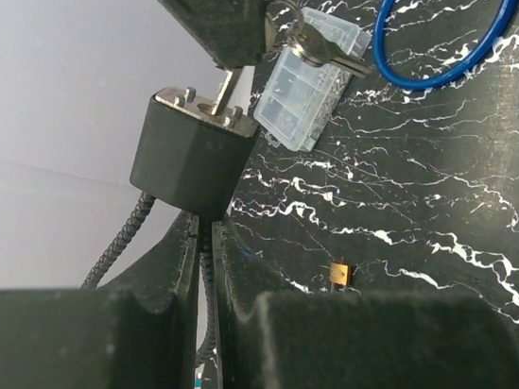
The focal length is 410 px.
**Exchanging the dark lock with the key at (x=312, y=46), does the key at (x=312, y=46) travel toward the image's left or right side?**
Left.

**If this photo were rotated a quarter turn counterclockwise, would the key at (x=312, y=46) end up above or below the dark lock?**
Above.

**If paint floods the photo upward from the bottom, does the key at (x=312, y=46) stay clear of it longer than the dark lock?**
Yes.

